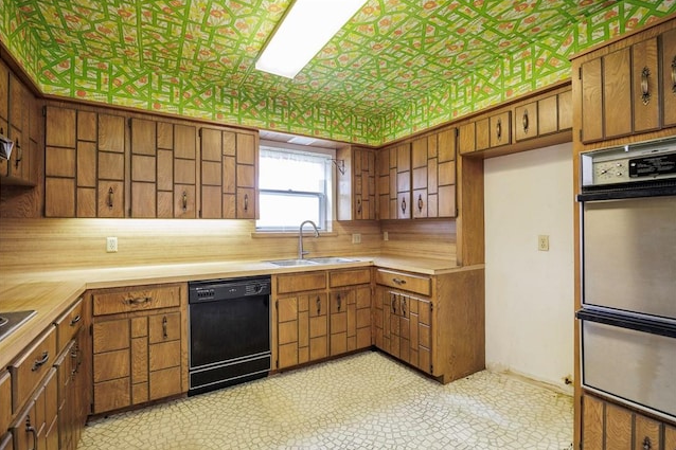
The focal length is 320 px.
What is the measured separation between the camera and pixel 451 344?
269cm

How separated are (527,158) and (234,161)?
2526 mm

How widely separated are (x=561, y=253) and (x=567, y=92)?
3.80 ft

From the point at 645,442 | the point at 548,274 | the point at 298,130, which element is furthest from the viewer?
the point at 298,130

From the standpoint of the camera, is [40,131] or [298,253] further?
[298,253]

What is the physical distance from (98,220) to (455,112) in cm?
320

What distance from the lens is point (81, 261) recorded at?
2591mm

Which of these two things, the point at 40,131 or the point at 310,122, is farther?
the point at 310,122

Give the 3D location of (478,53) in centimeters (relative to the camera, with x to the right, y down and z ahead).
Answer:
(106, -129, 242)

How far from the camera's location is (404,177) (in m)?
3.40

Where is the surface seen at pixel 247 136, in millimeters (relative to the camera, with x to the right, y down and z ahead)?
(-852, -836, 3021)

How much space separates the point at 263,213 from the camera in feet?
11.2

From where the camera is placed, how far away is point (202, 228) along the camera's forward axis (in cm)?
305

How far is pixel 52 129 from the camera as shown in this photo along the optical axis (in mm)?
2306

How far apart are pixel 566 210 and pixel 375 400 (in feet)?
6.60

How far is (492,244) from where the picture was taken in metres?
2.91

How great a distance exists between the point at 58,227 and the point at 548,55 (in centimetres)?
384

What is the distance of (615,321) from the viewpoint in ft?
5.14

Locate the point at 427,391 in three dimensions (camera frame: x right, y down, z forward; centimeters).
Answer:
(70, 130, 252)

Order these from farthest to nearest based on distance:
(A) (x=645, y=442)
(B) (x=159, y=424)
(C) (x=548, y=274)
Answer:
(C) (x=548, y=274)
(B) (x=159, y=424)
(A) (x=645, y=442)

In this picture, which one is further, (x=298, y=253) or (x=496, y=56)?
(x=298, y=253)

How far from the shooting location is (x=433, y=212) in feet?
9.93

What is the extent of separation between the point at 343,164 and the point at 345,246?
97cm
